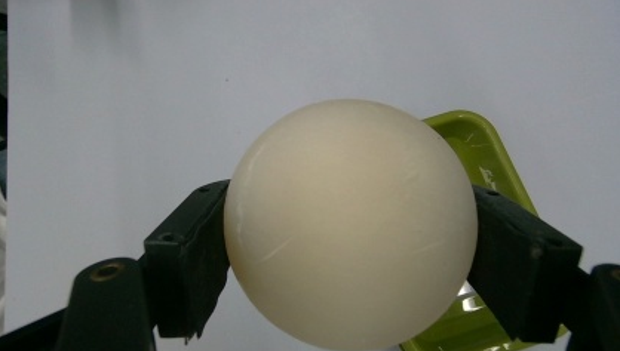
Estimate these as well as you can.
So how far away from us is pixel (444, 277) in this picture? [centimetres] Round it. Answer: 8 cm
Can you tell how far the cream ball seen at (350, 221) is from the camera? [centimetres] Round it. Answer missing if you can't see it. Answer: 7 cm
